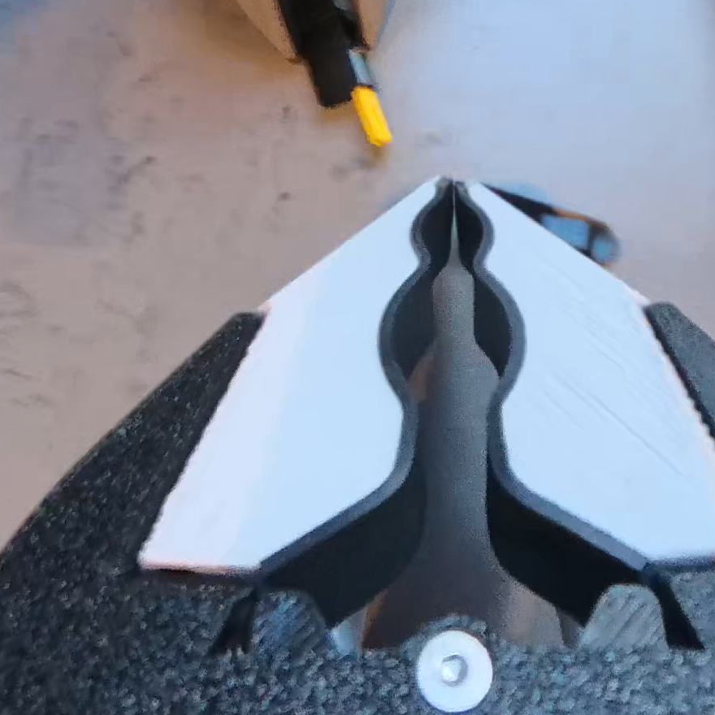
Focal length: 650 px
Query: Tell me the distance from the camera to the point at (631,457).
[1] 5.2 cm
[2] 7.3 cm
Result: 2
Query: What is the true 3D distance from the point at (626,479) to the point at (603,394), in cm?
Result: 1.3 cm
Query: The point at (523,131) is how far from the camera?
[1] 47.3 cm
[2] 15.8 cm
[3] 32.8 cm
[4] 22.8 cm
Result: 2
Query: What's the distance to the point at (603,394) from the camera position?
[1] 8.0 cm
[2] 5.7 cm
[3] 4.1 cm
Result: 1
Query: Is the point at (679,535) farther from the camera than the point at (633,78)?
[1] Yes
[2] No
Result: 2
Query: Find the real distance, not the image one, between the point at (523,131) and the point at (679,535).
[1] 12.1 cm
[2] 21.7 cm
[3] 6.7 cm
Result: 1
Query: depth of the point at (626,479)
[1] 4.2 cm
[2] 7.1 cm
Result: 2
